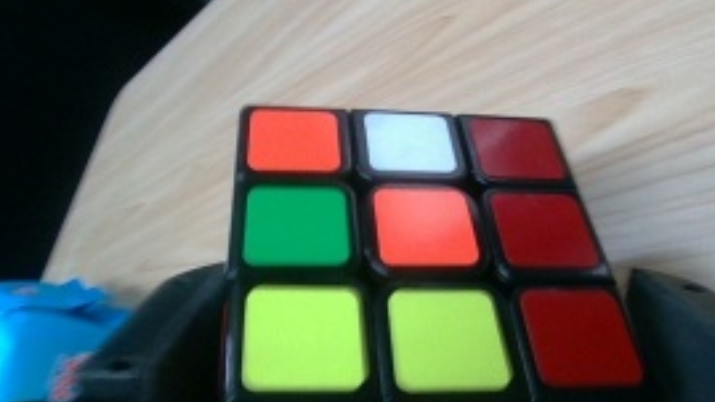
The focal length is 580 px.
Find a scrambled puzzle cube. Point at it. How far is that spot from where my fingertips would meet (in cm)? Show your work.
Where the fingertips would meet: pixel (414, 312), depth ≈ 11.2 cm
Scrambled puzzle cube: pixel (434, 366), depth ≈ 7.4 cm
Ahead = object depth - fingertip depth = 7.4 - 11.2 = -3.8 cm
Right of the fingertips ≈ 0.0 cm
Down from the fingertips ≈ 0.5 cm
Straight-line distance = √(ahead² + right² + down²) = √((-3.8)² + 0.0² + 0.5²) = 3.8 cm
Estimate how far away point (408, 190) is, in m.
0.092
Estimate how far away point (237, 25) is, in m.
0.397
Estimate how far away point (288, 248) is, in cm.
8.3
